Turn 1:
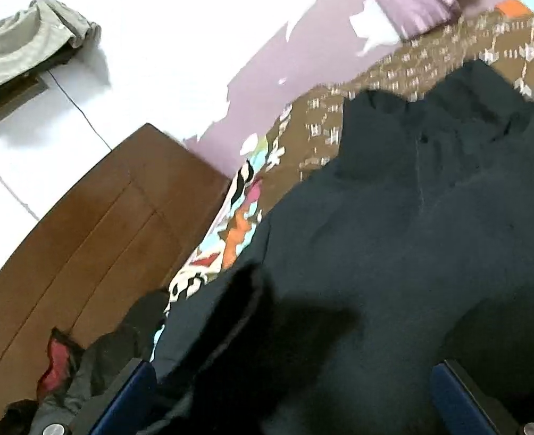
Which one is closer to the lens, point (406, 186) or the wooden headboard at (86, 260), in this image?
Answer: point (406, 186)
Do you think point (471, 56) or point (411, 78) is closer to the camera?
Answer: point (471, 56)
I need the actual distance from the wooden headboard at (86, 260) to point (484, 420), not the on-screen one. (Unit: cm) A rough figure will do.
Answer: around 105 cm
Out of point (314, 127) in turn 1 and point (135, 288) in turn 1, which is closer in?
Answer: point (314, 127) in turn 1
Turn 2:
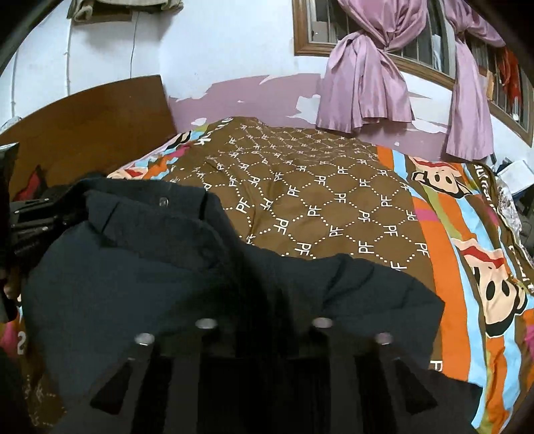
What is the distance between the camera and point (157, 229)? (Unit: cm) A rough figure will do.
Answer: around 18 cm
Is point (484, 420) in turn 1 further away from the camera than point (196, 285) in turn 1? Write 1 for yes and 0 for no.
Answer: 0
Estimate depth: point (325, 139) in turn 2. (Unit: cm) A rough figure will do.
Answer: around 82 cm
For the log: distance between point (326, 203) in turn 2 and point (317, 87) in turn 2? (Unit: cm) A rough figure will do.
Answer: around 83 cm
